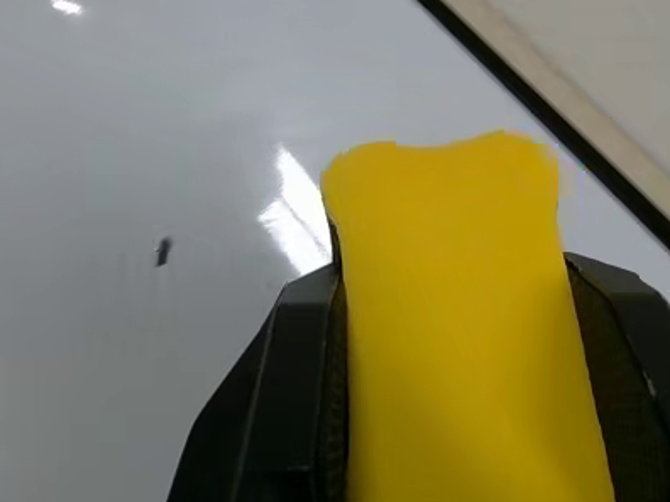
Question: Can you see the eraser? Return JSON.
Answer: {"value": true}

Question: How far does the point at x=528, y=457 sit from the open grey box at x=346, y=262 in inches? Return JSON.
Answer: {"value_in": null}

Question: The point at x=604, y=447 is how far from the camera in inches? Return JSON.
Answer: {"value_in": 2.9}

